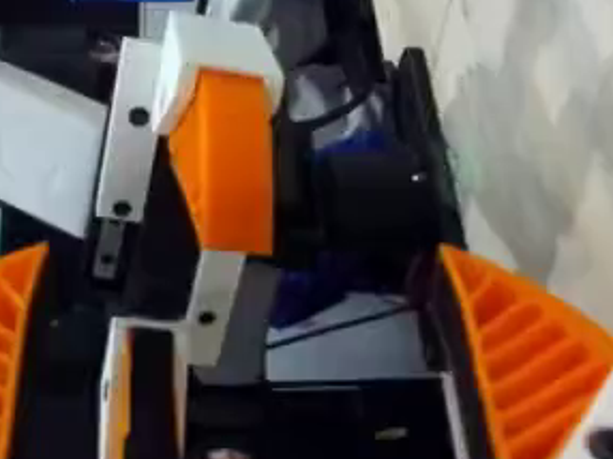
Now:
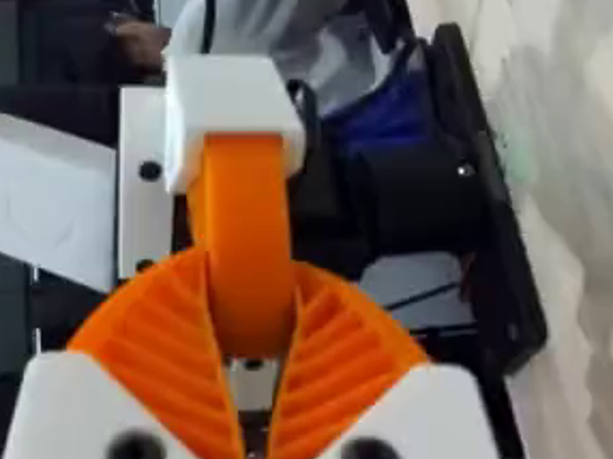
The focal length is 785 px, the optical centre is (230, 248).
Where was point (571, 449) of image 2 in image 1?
hidden
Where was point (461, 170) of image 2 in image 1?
[415, 177]
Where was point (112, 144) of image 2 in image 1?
[104, 98]
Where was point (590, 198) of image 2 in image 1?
[525, 196]
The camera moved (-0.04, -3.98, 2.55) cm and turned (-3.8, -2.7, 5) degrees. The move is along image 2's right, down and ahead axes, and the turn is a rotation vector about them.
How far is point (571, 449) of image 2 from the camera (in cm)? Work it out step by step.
Same point in image 1: hidden, so can't triangulate
Depth by eye ~ 36.9 cm
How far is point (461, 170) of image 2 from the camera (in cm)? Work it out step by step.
Same point in image 1: (415, 177)
Lens distortion: small
Corrected for the turn = (415, 177) rotated by (3.8, 2.7, -5) degrees = (447, 105)
Disparity in y = 105 - 170 = -65 px
Pixels from centre = 105 - 248 = -143 px
Depth = (focal length * move down - pixels from centre * move ahead) / disparity = (785 * (-3.98) - (-143) * 2.55) / (-65) = (-3124.3 - (-364.65)) / (-65) = -2759.65 / (-65) = 42.5 cm
